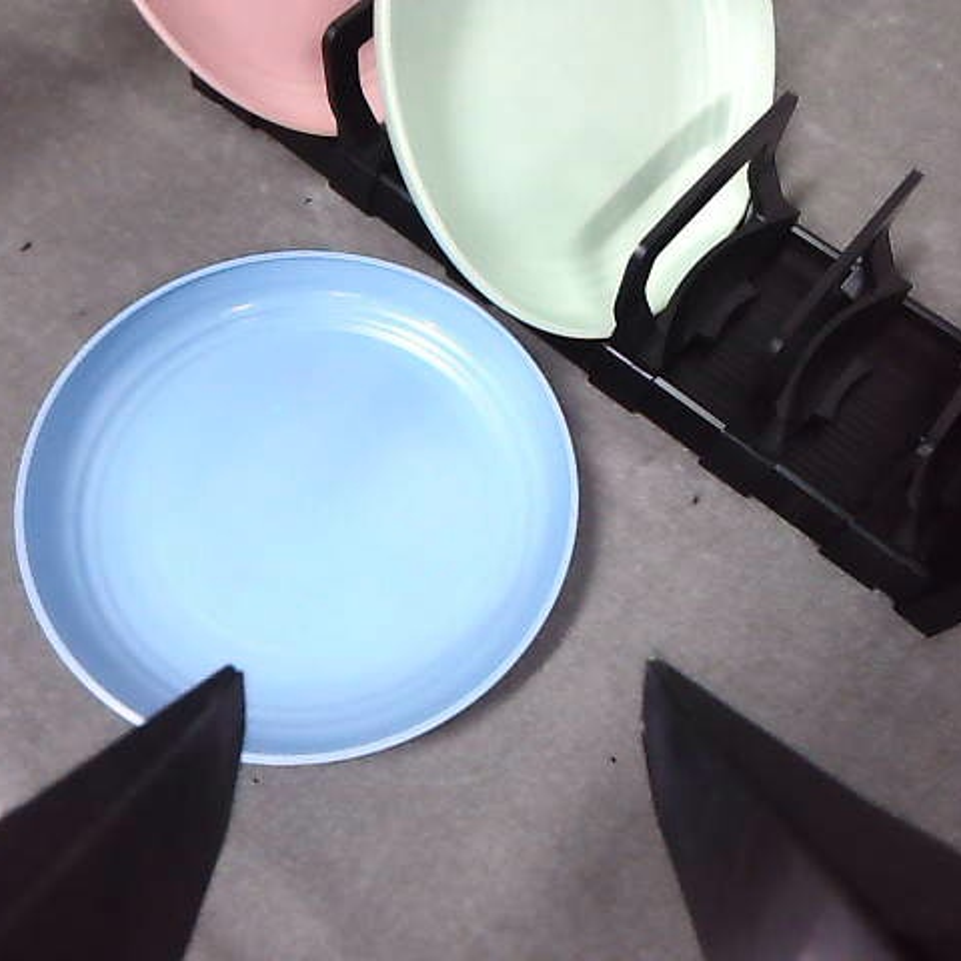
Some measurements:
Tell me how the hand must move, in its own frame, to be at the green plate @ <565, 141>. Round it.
It's 5 cm to the right, 7 cm up and 28 cm forward.
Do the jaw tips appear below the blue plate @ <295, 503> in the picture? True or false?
True.
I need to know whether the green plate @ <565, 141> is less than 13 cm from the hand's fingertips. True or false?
False.
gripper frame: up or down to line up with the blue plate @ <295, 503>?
To aim directly at the blue plate @ <295, 503>, the end effector must shift, in its own frame, down.
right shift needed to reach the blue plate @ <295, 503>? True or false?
False.
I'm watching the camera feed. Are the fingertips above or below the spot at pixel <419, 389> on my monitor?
In the picture, the fingertips are below the spot at pixel <419, 389>.
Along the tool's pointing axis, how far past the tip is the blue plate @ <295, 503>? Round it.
I'd say 21 cm.
